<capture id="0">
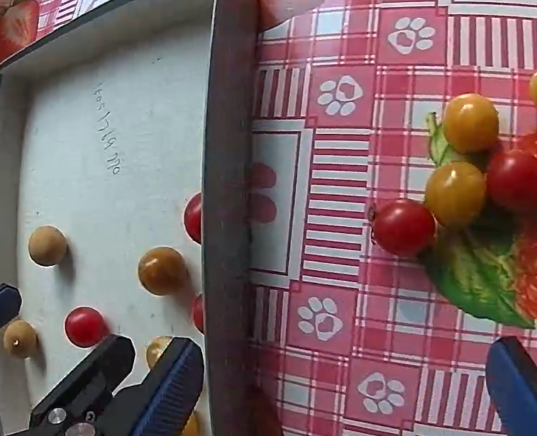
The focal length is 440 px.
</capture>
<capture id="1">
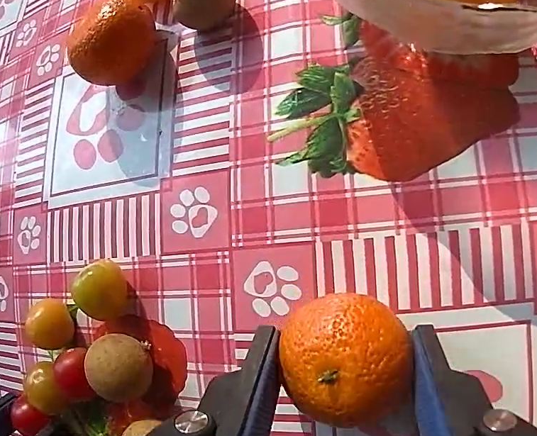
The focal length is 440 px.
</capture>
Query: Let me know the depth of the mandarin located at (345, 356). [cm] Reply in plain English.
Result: It's about 9.7 centimeters away.
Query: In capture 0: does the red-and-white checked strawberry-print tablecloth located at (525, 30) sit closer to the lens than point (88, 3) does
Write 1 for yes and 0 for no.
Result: 1
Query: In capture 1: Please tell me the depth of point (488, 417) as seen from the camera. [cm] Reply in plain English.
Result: It's roughly 6.9 centimeters from the lens.
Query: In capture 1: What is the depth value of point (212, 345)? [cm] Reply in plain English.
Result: 14.5 centimeters or so.
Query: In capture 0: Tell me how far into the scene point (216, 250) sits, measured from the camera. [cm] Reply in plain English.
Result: The camera is 16.7 centimeters from point (216, 250).
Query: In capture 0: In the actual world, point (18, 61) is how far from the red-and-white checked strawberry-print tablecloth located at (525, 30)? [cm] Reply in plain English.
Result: Close to 29.9 centimeters.
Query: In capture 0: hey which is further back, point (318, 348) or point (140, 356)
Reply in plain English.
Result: My answer is point (140, 356).
